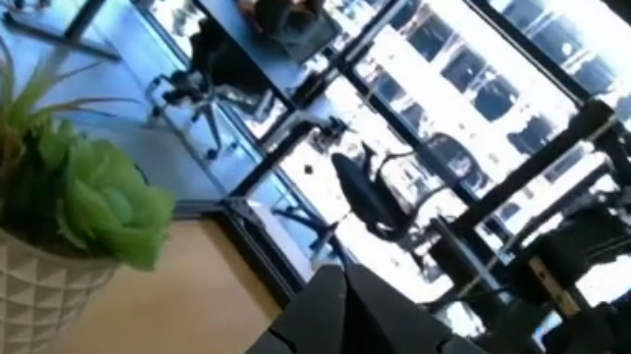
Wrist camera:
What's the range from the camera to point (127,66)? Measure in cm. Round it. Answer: roughly 320 cm
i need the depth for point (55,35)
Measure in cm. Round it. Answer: roughly 279 cm
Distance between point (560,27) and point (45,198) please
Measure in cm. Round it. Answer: roughly 341 cm
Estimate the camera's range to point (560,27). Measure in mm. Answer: roughly 3178 mm
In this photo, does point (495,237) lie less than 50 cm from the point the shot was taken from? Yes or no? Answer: no
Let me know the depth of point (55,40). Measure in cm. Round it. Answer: roughly 277 cm
